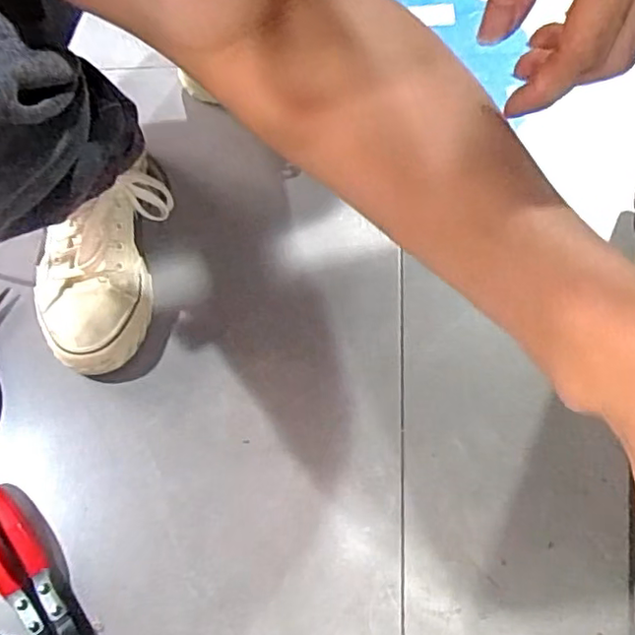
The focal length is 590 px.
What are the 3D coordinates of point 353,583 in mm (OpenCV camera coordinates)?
(26, 191, 400)

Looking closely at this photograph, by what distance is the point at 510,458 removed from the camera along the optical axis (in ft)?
1.441

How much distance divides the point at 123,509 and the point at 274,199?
31.8 centimetres

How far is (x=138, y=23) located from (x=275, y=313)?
11.92 inches

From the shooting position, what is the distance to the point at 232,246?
1.839 ft

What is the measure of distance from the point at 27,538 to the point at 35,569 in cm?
2.6

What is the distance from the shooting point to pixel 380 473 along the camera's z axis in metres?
0.445

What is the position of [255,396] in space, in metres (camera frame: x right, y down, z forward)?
(-0.051, 0.069, 0.483)

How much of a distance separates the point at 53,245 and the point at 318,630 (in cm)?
37.2

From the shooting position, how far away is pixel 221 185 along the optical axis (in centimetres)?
59.4

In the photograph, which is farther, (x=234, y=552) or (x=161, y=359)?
(x=161, y=359)

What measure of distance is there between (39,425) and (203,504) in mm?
157

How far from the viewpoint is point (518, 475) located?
433 millimetres

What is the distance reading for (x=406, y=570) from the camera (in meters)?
0.404

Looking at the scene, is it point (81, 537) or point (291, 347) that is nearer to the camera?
point (81, 537)

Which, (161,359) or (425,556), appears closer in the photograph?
(425,556)

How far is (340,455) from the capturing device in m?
0.455

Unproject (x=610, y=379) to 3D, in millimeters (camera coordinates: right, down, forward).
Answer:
(102, 23, 204)

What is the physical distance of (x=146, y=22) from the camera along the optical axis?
24.4 cm

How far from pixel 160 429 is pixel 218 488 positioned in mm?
70

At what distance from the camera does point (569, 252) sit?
0.213 meters
